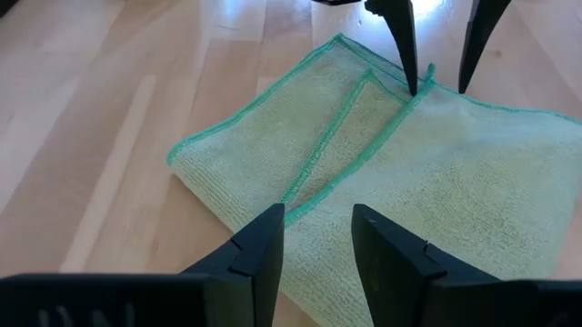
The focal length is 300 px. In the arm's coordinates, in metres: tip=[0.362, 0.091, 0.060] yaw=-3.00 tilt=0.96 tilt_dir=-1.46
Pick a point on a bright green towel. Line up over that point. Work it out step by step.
Bright green towel: pixel (461, 164)
Going straight down, the gripper lands at: (307, 269)
Error right in the image ≈ 0.112 m
Error up in the image ≈ 0.073 m
Image right, in the arm's axes = (cos(yaw), sin(yaw)) = (cos(-3.00), sin(-3.00)) = (-0.990, -0.141)
Image up, in the arm's axes = (-sin(yaw), cos(yaw)) = (0.141, -0.990)
Move = error right × image right + error up × image up = 0.112 × (-0.990, -0.141) + 0.073 × (0.141, -0.990) = (-0.101, -0.088) m
Target = tip + move = (0.362, 0.091) + (-0.101, -0.088) = (0.261, 0.003) m
Length of the move = √((-0.101)² + (-0.088)²) = 0.134 m
Lined up already (within 0.02 m)? 0.134 ≥ 0.02, so no
